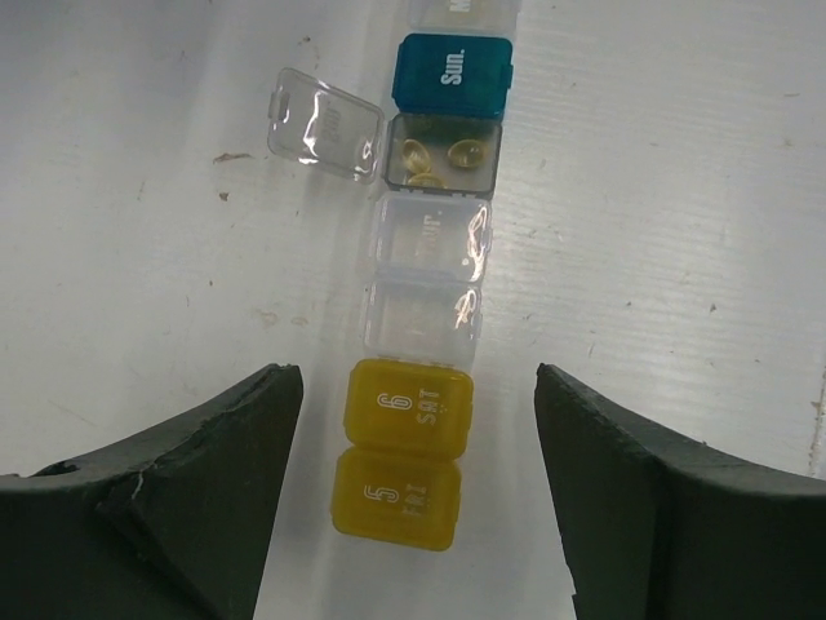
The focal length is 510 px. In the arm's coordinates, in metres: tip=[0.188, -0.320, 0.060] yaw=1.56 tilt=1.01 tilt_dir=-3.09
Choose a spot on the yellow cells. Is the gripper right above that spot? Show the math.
Yellow cells: at (404, 439)
Spot straight below the gripper: (419, 376)
Gap right in the image ≈ -0.005 m
Gap up in the image ≈ -0.020 m
Image right, in the arm's axes = (cos(yaw), sin(yaw)) = (cos(1.56), sin(1.56)) = (0.011, 1.000)
Image up, in the arm's axes = (-sin(yaw), cos(yaw)) = (-1.000, 0.011)
Move = gap right × image right + gap up × image up = -0.005 × (0.011, 1.000) + (-0.020) × (-1.000, 0.011) = (0.020, -0.005) m
New position = tip + move = (0.188, -0.320) + (0.020, -0.005) = (0.208, -0.325) m
Distance to move = √(0.020² + (-0.005)²) = 0.021 m
Lined up (within 0.02 m)? 0.021 ≥ 0.02, so no
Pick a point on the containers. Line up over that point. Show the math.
Containers: at (426, 257)
Spot straight below the gripper: (419, 376)
Gap right in the image ≈ 0.003 m
Gap up in the image ≈ 0.040 m
Image right, in the arm's axes = (cos(yaw), sin(yaw)) = (cos(1.56), sin(1.56)) = (0.011, 1.000)
Image up, in the arm's axes = (-sin(yaw), cos(yaw)) = (-1.000, 0.011)
Move = gap right × image right + gap up × image up = 0.003 × (0.011, 1.000) + 0.040 × (-1.000, 0.011) = (-0.040, 0.003) m
New position = tip + move = (0.188, -0.320) + (-0.040, 0.003) = (0.148, -0.317) m
Distance to move = √((-0.040)² + 0.003²) = 0.040 m
Lined up to begin with (within 0.02 m)? 0.040 ≥ 0.02, so no
